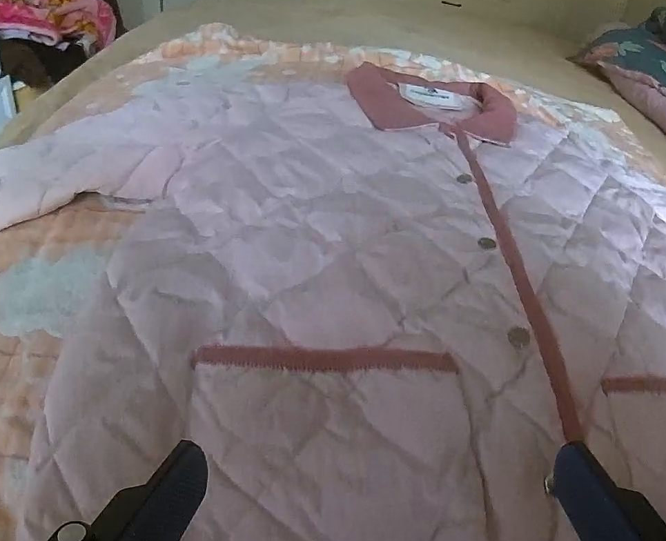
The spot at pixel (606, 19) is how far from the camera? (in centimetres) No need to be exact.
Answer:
209 centimetres
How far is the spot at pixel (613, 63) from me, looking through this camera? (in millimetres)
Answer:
960 millimetres
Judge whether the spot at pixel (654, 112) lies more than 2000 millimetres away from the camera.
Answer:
no
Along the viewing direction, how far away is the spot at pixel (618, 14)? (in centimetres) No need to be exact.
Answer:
204 centimetres
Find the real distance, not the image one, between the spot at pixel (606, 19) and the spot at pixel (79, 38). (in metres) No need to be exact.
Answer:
3.07 metres
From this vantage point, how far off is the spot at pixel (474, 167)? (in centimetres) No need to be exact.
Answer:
42 centimetres
